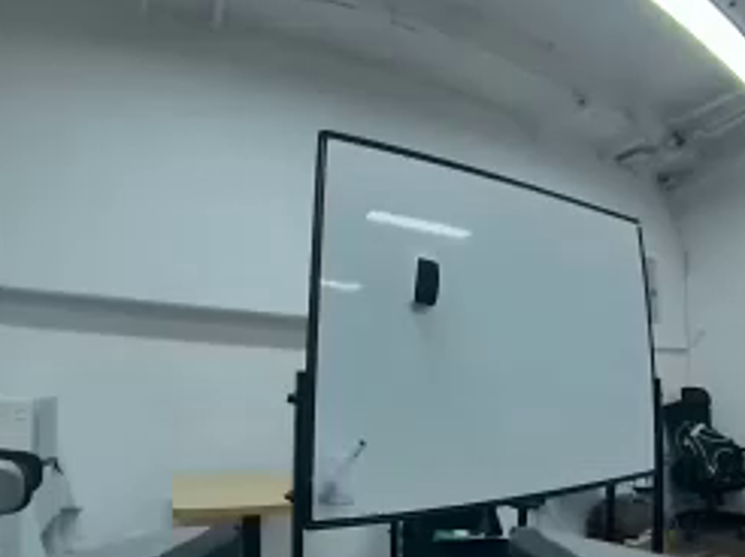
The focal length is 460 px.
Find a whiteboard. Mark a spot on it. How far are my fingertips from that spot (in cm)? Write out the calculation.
Where the fingertips would meet: at (341, 524), depth ≈ 10.7 cm
Whiteboard: at (483, 334), depth ≈ 117.3 cm
Ahead = object depth - fingertip depth = 117.3 - 10.7 = 106.6 cm
Right of the fingertips ≈ 30.2 cm
Down from the fingertips ≈ 1.4 cm
Distance = sqrt(ahead^2 + right^2 + down^2) = sqrt(106.6^2 + 30.2^2 + 1.4^2) = 110.8 cm
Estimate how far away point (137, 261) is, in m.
2.008
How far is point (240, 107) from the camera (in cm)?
232.7
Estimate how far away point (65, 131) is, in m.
1.927
